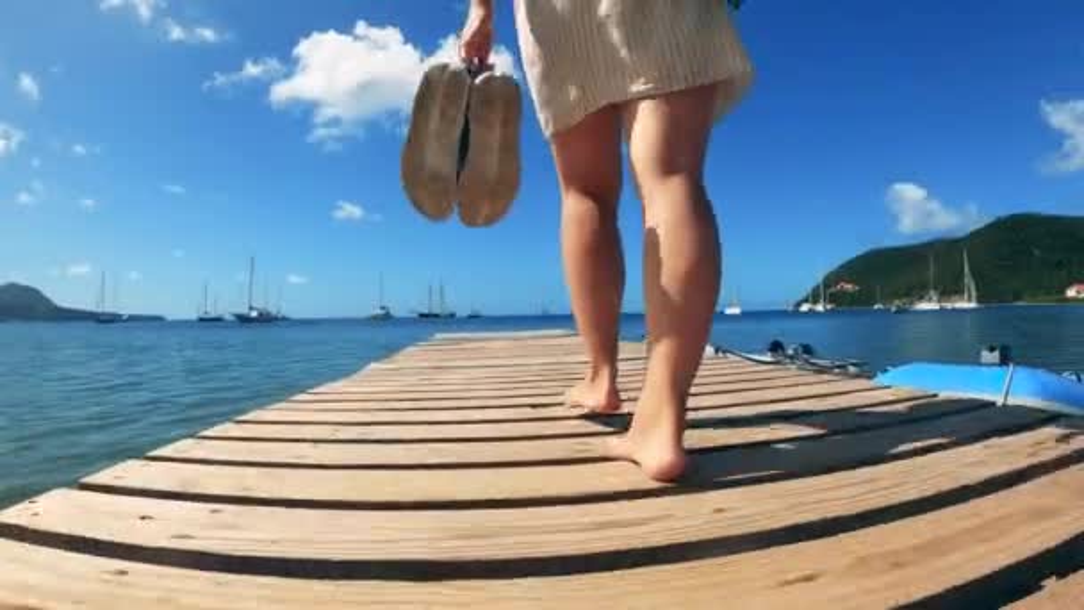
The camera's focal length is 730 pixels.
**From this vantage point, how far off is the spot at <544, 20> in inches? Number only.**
37.7

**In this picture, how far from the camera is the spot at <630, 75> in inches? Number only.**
33.8

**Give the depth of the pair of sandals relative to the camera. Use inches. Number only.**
45.8

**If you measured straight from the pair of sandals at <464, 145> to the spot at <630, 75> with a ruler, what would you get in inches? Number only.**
14.9

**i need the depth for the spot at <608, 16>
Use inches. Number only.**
34.4

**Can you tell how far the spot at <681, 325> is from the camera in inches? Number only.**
30.9

